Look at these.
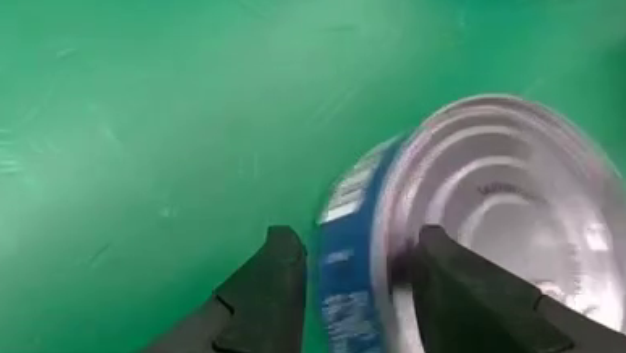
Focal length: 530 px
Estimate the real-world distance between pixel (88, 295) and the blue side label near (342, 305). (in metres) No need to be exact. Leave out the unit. 0.06
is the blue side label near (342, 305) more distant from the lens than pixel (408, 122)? no
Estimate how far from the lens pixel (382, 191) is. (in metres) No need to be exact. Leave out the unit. 0.12
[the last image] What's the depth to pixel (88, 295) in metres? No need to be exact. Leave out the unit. 0.11
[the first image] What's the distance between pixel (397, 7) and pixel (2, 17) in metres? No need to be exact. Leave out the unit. 0.11
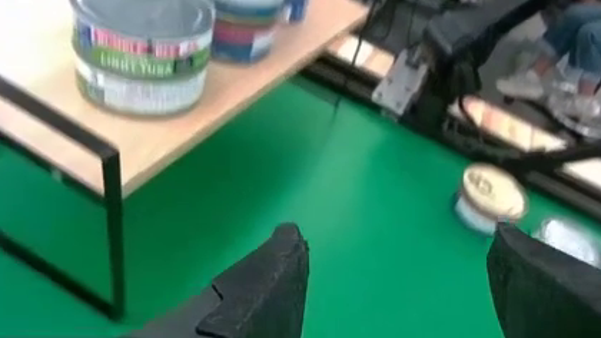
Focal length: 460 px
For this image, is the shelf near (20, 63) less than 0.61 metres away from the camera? yes
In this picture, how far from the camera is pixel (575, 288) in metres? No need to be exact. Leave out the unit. 0.07
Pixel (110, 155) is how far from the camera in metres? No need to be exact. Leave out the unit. 0.25
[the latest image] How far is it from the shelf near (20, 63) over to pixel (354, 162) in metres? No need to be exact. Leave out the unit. 0.36
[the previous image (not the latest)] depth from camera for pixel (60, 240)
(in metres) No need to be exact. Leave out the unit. 0.11
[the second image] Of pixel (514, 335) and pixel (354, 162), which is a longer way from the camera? pixel (354, 162)
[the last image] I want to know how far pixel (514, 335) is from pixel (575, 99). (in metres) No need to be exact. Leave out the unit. 2.90
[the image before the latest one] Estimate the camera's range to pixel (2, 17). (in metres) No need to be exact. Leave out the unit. 0.12
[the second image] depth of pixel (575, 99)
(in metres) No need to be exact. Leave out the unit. 2.50
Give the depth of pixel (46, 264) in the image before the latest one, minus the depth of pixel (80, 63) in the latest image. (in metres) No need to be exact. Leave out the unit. -0.19
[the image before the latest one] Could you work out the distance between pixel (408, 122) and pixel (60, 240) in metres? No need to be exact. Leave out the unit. 0.10
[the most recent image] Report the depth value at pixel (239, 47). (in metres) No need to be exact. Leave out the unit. 0.38
